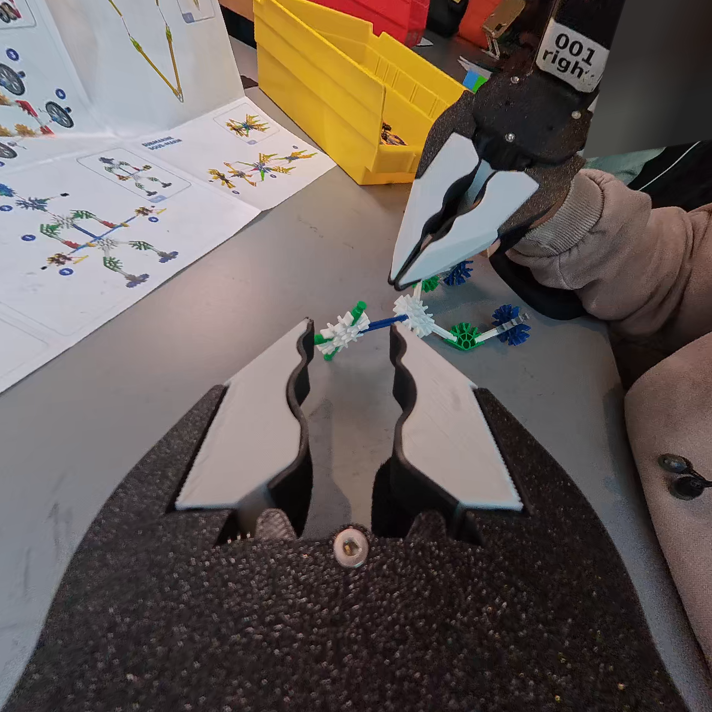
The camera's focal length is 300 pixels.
The camera is separated from the spot at (484, 142) by 19.2 cm.
Measured in 3D, the distance from the spot at (114, 100) to the spot at (178, 35) is 9.9 cm.
The nearer to the camera, of the spot at (178, 35) and the spot at (354, 679), is the spot at (354, 679).
